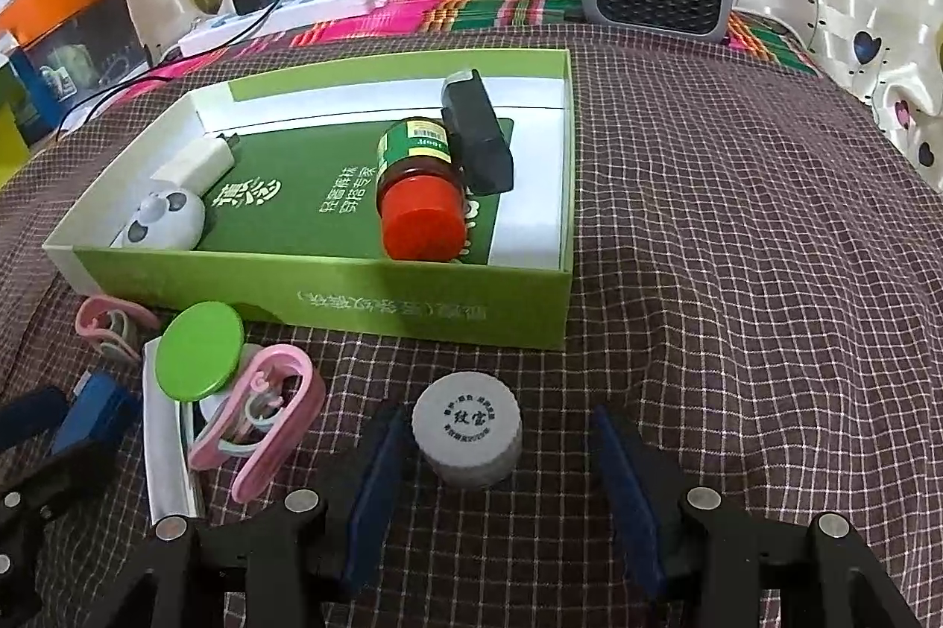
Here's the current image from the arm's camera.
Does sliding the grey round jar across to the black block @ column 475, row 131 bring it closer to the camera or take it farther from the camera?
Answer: farther
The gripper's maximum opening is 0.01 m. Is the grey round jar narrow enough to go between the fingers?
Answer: no
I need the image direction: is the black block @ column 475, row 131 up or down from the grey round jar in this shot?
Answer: up
